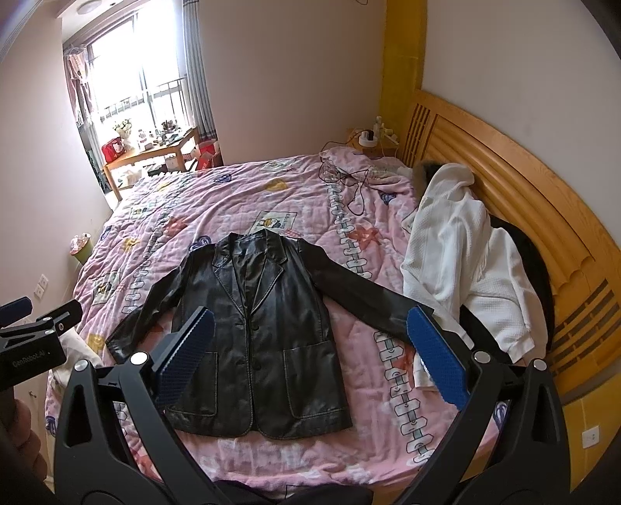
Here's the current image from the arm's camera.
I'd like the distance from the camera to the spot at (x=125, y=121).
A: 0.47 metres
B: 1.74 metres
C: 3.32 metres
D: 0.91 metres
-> B
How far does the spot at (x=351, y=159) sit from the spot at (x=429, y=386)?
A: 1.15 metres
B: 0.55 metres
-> A
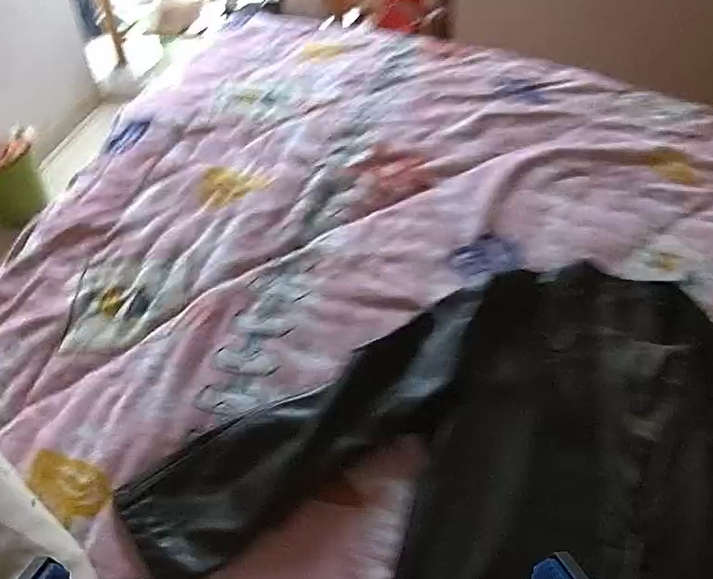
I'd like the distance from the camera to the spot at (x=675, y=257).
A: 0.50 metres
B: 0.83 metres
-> B
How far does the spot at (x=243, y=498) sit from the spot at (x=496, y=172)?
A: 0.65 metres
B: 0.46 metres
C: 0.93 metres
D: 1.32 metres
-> A
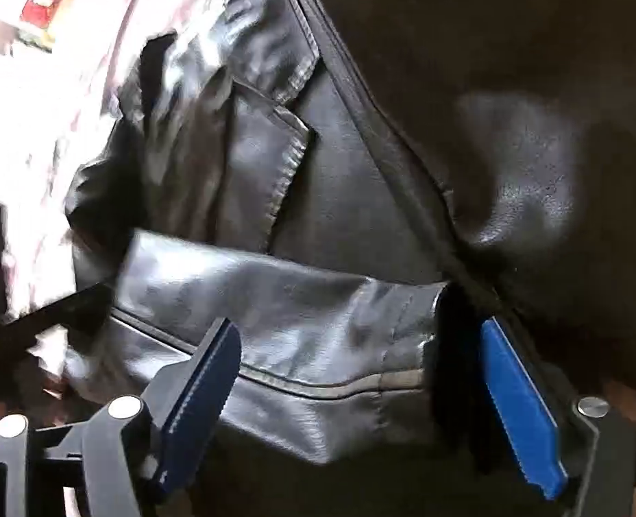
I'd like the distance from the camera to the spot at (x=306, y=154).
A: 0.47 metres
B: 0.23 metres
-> B
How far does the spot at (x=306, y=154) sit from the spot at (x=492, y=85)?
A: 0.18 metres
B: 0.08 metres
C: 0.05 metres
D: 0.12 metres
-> D
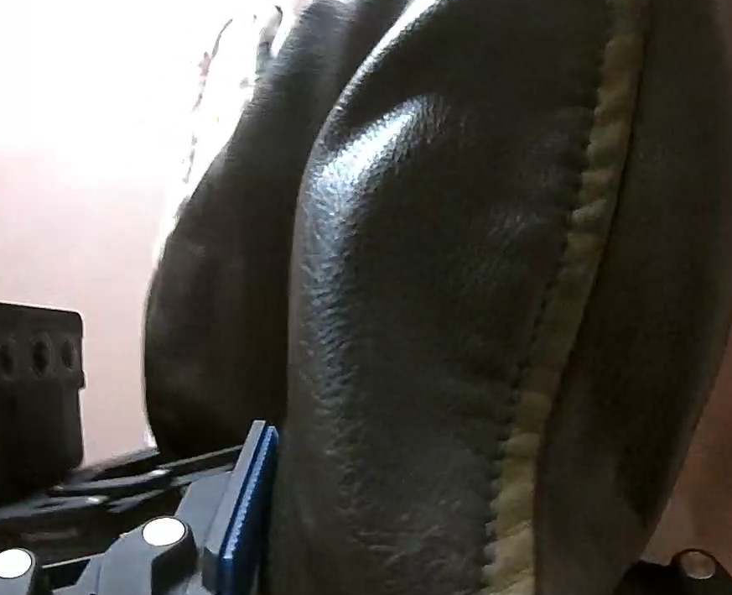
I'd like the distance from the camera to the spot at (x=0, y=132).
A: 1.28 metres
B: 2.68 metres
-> A
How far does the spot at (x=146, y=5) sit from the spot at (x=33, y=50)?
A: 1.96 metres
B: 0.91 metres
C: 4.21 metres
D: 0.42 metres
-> D
